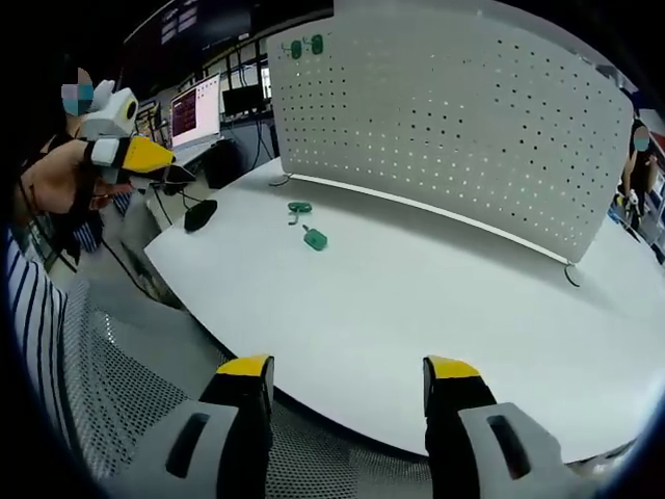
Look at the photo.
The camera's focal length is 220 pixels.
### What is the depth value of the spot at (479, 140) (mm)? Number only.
261

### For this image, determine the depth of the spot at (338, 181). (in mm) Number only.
461

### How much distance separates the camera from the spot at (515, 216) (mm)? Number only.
298

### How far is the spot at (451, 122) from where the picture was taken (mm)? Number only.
267

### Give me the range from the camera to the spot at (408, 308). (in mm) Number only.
245

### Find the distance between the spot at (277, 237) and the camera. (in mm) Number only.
348

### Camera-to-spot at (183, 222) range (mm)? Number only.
412

